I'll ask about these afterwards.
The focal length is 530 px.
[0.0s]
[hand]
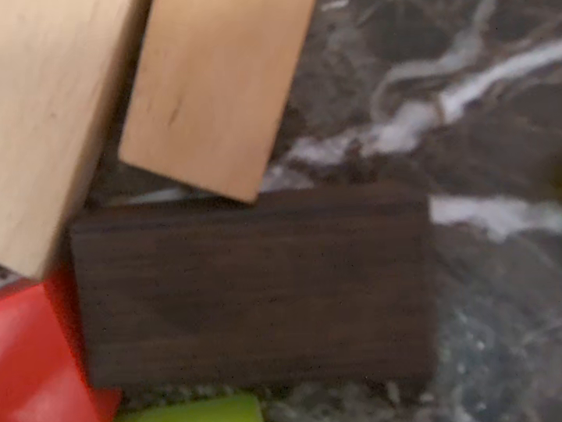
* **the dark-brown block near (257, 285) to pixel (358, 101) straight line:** 4 centimetres.
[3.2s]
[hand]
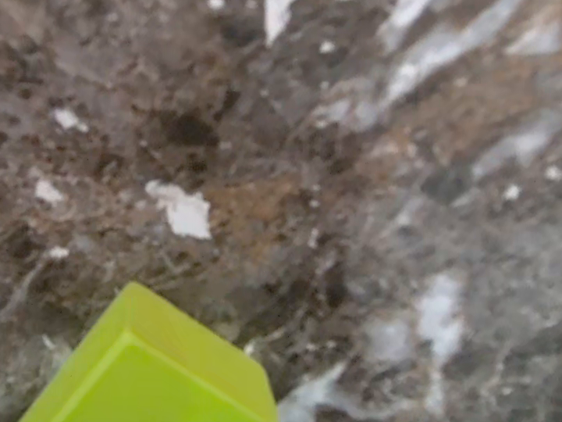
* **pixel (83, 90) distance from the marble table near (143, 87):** 1 centimetre.
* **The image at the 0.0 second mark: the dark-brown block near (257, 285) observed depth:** 9 centimetres.
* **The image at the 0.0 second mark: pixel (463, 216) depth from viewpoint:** 11 centimetres.
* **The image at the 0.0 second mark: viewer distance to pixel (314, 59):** 10 centimetres.
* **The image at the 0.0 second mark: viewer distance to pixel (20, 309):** 9 centimetres.
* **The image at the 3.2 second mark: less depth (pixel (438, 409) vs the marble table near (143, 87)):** The marble table near (143, 87).
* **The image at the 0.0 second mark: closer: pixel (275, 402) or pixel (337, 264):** Pixel (337, 264).
